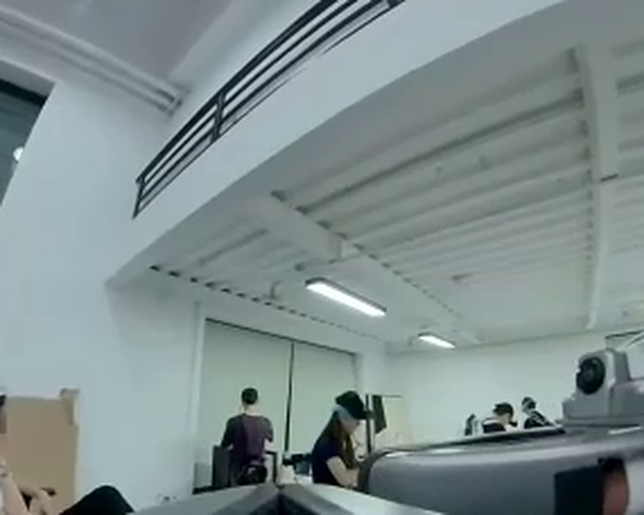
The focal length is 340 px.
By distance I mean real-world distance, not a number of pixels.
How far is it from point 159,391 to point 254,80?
3.151 meters

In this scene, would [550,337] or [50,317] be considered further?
[550,337]

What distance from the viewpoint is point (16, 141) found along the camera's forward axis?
301.5 cm

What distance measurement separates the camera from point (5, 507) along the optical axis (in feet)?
2.213

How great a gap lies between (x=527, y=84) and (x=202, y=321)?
3752mm

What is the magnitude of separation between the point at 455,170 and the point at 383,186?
479mm

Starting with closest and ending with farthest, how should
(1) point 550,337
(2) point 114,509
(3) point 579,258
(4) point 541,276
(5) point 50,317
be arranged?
(2) point 114,509 → (5) point 50,317 → (3) point 579,258 → (4) point 541,276 → (1) point 550,337

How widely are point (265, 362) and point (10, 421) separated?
3.263 m

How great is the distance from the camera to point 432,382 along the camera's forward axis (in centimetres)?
630.7

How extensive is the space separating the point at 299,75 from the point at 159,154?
2292 millimetres

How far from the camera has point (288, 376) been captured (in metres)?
4.909

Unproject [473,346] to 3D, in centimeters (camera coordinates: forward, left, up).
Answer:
(615.8, -290.9, -161.1)

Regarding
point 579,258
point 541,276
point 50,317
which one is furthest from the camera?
point 541,276

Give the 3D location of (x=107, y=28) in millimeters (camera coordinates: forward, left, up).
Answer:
(3268, 2355, 2793)

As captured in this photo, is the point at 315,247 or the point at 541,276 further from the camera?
the point at 541,276

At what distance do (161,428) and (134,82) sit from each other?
4.159 metres

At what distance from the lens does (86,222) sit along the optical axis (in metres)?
3.137

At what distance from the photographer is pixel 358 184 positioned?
2.352 metres

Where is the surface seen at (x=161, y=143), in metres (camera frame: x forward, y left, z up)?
(4.141, 2.027, 1.546)

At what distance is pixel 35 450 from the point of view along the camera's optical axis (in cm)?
203.7

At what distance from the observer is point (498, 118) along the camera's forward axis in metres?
1.775

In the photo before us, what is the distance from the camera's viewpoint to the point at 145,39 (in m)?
3.528

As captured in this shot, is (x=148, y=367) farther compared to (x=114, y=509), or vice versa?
(x=148, y=367)
